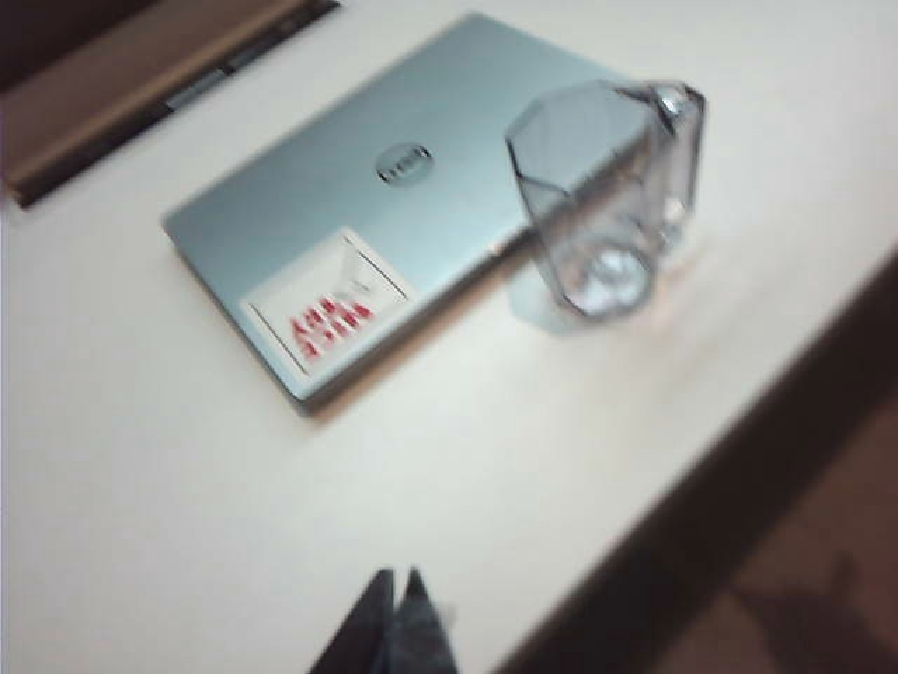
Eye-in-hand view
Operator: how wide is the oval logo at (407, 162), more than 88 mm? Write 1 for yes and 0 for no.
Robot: 0
